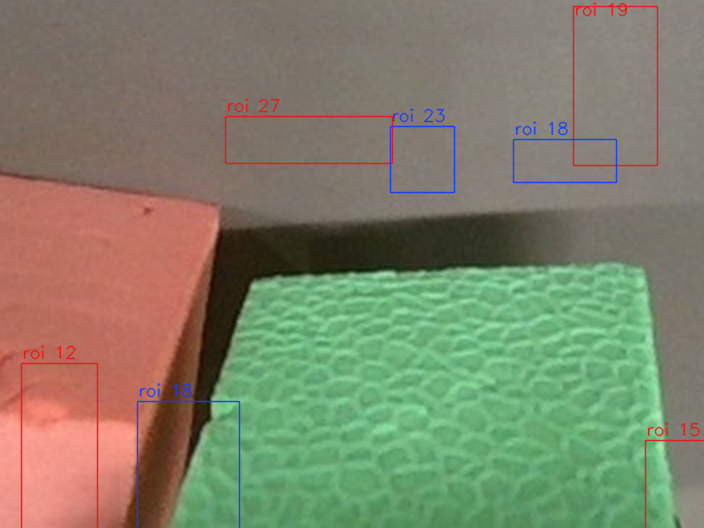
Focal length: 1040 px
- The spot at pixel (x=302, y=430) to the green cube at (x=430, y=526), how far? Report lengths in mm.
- 23 mm
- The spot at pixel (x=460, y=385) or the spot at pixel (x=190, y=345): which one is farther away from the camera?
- The spot at pixel (x=190, y=345)
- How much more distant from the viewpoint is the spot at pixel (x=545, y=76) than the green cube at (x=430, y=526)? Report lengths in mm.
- 46 mm
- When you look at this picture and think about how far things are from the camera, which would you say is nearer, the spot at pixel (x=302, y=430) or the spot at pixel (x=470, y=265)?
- The spot at pixel (x=302, y=430)
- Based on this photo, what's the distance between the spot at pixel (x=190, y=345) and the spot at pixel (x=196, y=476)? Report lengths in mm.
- 38 mm
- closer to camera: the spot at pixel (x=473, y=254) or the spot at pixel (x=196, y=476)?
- The spot at pixel (x=196, y=476)
